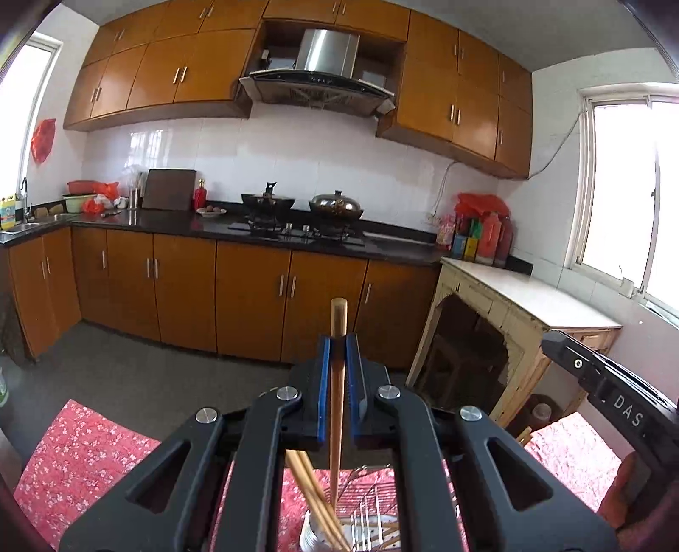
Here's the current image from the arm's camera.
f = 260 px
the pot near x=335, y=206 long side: 1.0 feet
